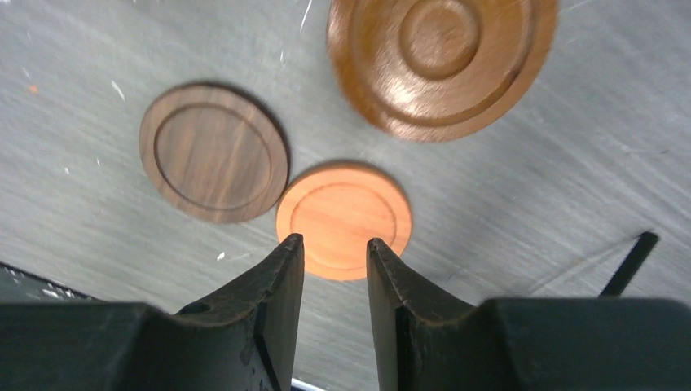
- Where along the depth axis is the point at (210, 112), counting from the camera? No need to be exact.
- Its depth is about 20 centimeters.
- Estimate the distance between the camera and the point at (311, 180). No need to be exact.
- Depth: 22 centimeters.
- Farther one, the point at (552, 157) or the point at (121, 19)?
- It's the point at (552, 157).
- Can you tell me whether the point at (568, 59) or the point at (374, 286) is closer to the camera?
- Pretty sure it's the point at (374, 286).
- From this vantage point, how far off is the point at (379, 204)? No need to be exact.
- It's roughly 22 centimeters from the lens.
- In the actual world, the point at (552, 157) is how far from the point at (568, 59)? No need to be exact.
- The distance is about 6 centimeters.
